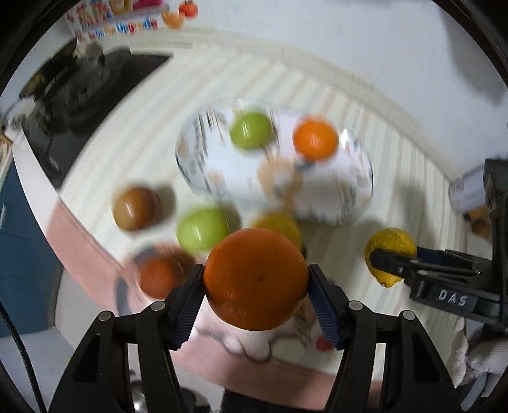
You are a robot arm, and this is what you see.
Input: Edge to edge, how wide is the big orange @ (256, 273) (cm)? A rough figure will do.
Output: 6 cm
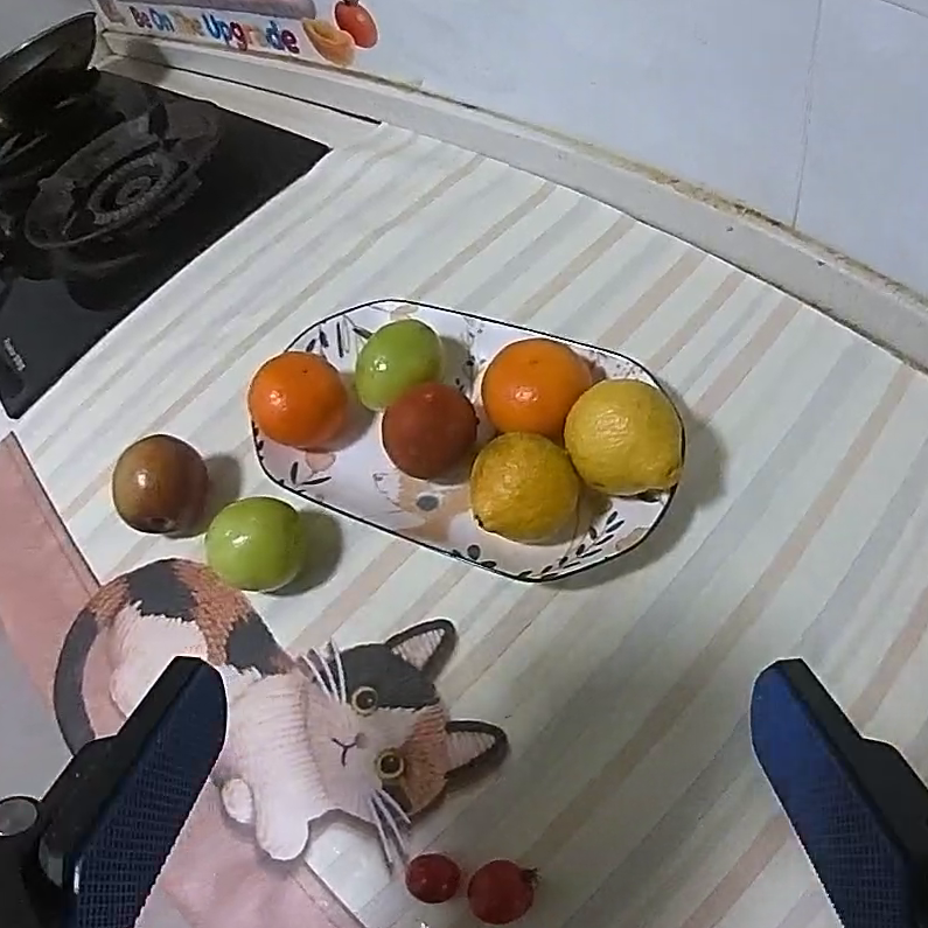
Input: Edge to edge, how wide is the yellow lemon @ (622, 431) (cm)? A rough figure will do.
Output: 6 cm
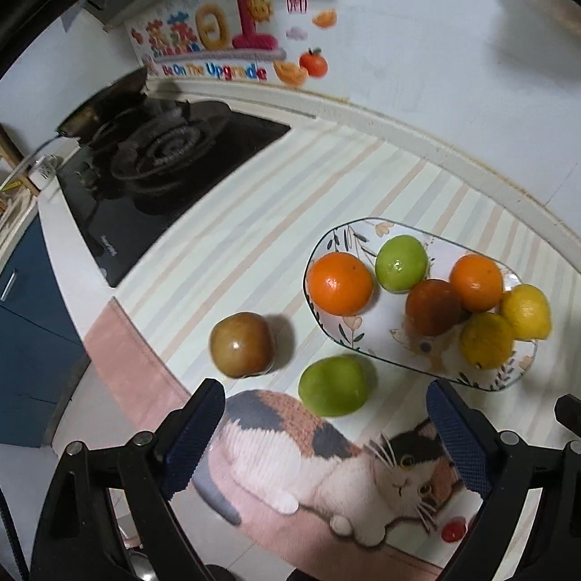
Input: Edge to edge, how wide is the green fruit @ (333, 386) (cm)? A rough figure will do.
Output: 6 cm
